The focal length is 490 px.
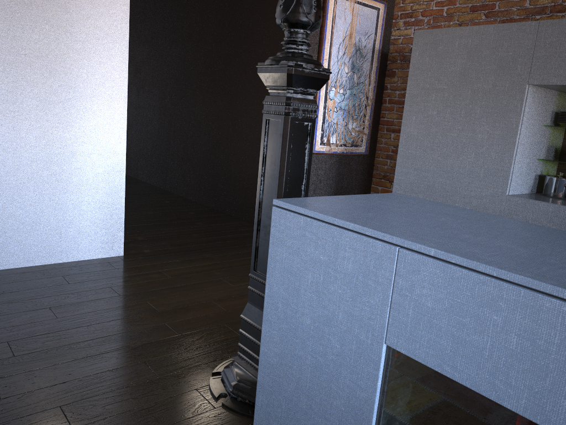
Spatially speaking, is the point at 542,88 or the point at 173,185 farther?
the point at 173,185

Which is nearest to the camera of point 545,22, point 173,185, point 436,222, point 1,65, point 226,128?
point 436,222

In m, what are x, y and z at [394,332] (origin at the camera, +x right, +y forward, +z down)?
(0.27, 1.18, 0.28)

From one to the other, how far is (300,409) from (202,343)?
96 cm

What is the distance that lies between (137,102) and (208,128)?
193 cm

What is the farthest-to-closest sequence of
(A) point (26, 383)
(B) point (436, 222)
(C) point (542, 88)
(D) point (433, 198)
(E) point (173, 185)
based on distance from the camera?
(E) point (173, 185)
(D) point (433, 198)
(C) point (542, 88)
(A) point (26, 383)
(B) point (436, 222)

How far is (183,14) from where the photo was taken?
222 inches

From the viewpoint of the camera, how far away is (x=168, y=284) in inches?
119

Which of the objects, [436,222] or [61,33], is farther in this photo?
[61,33]

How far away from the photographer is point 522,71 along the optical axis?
124 inches

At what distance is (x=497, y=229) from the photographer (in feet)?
4.44

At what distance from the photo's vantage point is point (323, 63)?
424cm

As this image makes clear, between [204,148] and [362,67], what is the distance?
1951mm

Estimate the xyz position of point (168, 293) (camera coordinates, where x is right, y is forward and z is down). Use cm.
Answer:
(-68, 291, 46)

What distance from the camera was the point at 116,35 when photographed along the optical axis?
10.4 feet

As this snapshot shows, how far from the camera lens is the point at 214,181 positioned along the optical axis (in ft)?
17.6

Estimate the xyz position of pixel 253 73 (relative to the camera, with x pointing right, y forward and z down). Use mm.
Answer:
(-283, 4686, -1359)

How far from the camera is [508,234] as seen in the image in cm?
130

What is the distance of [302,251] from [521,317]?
63 cm

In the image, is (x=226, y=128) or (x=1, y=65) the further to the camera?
(x=226, y=128)

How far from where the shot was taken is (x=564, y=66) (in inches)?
116

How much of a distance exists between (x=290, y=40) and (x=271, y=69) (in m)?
0.12

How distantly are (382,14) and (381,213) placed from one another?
3.71m
